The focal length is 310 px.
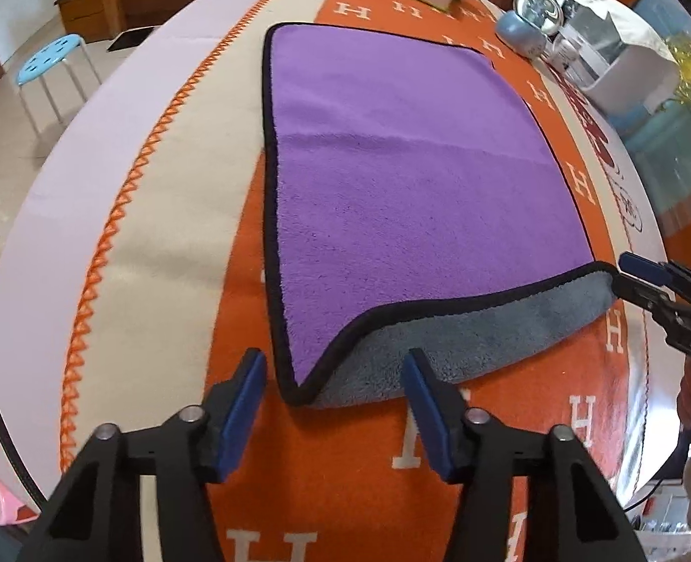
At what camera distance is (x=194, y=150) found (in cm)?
16.4

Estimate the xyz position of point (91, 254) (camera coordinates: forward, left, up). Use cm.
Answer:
(12.9, 14.2, 1.5)

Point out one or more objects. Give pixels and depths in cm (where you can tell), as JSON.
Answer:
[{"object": "orange H-patterned tablecloth", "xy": [347, 479], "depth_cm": 12.9}, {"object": "purple towel", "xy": [412, 179], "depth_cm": 19.0}, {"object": "blue stool", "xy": [50, 64]}]

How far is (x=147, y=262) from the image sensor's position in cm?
13.7

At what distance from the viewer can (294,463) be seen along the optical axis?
0.126 m

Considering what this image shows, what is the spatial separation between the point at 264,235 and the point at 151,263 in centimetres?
6.3

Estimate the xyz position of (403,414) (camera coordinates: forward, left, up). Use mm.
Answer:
(146, -30, -68)

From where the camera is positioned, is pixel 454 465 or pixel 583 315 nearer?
pixel 454 465

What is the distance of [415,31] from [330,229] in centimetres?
33.8

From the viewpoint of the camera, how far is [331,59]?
0.217 metres

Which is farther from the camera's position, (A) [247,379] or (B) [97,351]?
(B) [97,351]

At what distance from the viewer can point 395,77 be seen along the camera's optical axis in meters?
0.228

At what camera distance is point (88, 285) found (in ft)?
0.405

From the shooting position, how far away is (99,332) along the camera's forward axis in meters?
0.119

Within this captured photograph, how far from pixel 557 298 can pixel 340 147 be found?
180mm

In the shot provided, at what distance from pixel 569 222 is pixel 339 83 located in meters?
0.239

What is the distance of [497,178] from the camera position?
0.709 feet

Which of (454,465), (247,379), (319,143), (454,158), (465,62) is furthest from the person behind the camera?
(465,62)
